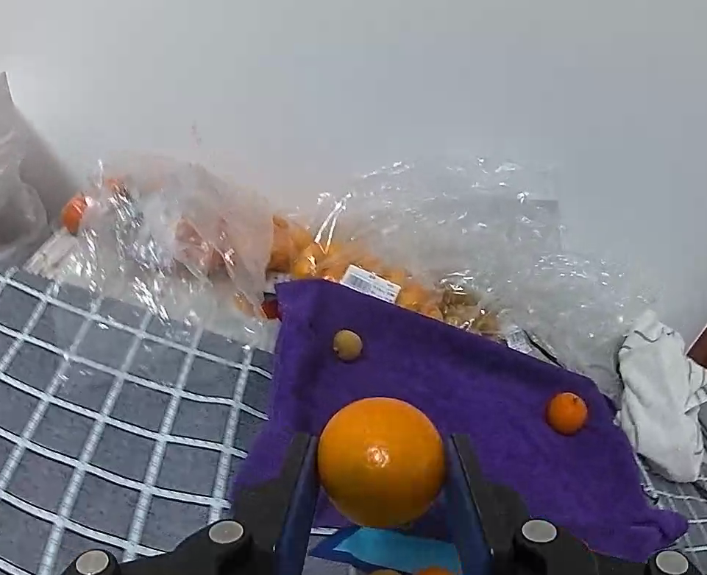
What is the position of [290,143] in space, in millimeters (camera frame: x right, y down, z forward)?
(-72, -162, 489)

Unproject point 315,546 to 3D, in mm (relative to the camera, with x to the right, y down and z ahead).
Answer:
(-24, 149, 232)

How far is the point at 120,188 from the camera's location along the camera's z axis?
0.347 metres

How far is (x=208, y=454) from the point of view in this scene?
0.835ft

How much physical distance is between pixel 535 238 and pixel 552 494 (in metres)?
0.308

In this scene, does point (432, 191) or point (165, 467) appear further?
point (432, 191)

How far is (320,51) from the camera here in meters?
0.440

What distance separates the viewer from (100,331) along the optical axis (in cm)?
29.5

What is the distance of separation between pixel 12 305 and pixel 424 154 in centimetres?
43.8

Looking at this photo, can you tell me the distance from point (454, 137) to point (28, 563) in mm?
534

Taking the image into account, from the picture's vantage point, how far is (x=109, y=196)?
13.37 inches

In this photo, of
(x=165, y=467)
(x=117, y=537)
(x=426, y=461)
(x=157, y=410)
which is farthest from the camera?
(x=157, y=410)

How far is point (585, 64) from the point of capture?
43.9 centimetres

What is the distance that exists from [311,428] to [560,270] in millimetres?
372

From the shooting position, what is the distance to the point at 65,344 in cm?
27.4

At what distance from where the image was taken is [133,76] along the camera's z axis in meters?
0.438

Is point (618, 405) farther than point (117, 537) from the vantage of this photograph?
Yes

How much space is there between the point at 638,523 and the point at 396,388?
0.250m

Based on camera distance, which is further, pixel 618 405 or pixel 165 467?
pixel 618 405

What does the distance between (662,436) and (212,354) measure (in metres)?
0.471

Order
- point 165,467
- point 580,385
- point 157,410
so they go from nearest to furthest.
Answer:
point 165,467
point 157,410
point 580,385

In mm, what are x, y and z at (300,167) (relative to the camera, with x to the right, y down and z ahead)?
(-61, -136, 501)

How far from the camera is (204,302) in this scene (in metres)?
0.353
